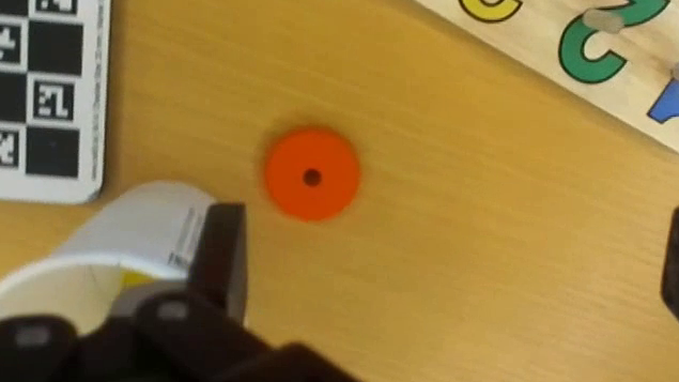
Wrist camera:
real distance the white cup at column 126, row 228 to the orange disc at column 313, row 198	3.4 inches
estimated 3D distance, the spot at pixel column 159, row 130 to the spot at pixel column 673, row 352	9.2 inches
distance camera to the orange disc at column 313, row 198	12.0 inches
camera range to the spot at pixel column 673, row 352	13.6 inches
the white cup at column 126, row 228 z-depth	9.4 inches
the spot at pixel column 290, row 118 distance to camera	12.0 inches
range to the spot at pixel column 203, row 107	11.9 inches
the spot at pixel column 159, row 130 distance from lens	12.0 inches
